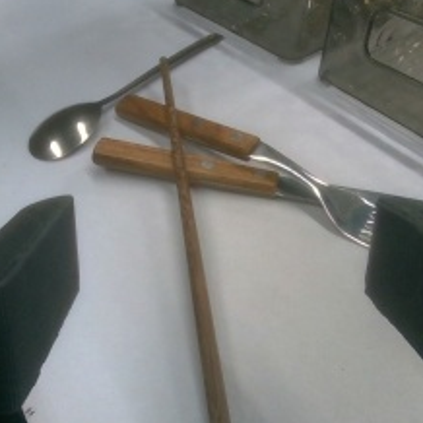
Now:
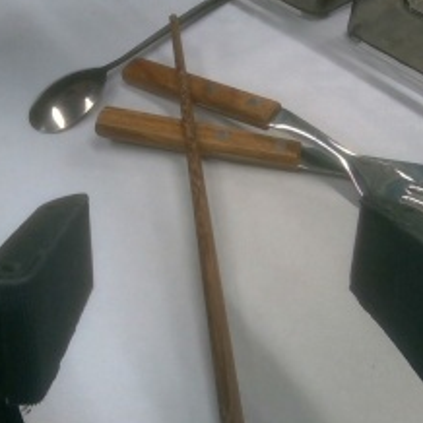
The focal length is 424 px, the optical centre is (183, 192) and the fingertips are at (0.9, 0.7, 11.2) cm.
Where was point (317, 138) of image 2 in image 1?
[292, 169]
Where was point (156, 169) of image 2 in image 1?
[148, 196]
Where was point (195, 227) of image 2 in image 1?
[184, 246]
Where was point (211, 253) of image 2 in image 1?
[199, 269]
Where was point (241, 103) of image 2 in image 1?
[224, 137]
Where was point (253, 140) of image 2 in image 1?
[235, 170]
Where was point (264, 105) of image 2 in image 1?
[245, 139]
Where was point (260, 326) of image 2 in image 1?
[243, 335]
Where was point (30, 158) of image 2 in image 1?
[29, 182]
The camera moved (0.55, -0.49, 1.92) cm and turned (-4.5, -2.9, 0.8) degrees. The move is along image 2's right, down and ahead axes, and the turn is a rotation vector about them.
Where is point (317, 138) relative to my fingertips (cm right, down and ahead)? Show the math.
In image 1: (292, 169)
Lens distortion: small
With the camera's turn undone = (292, 169) rotated by (4.5, 2.9, -0.8) degrees = (316, 133)
Disparity in y = 133 − 138 = -5 px, too small to triangulate
Depth ≈ 18.8 cm
Right of the camera = (x − centre x) × depth ÷ focal length = (317 − 183) × 18.8 ÷ 424 = 5.9 cm
Down from the camera = (y − centre y) × depth ÷ focal length = (138 − 192) × 18.8 ÷ 424 = -2.4 cm
From the fingertips = (right, down, depth) − fingertips = (5.9, -2.4, 18.8) − (0.9, 0.7, 11.2) = (5.0, -3.1, 7.6) cm
Would closing now pinch that exact spot? no
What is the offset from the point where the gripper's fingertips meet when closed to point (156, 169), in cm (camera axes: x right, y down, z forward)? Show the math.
In image 1: (148, 196)
Lens distortion: small, but the shift is too small to rely on once the turn is undone
Depth ≈ 20.1 cm
Right of the camera = (x − centre x) × depth ÷ focal length = (156 − 183) × 20.1 ÷ 424 = -1.3 cm
Down from the camera = (y − centre y) × depth ÷ focal length = (169 − 192) × 20.1 ÷ 424 = -1.1 cm
From the fingertips = (right, down, depth) − fingertips = (-1.3, -1.1, 20.1) − (0.9, 0.7, 11.2) = (-2.2, -1.8, 8.9) cm
Would closing now pinch that exact spot? no
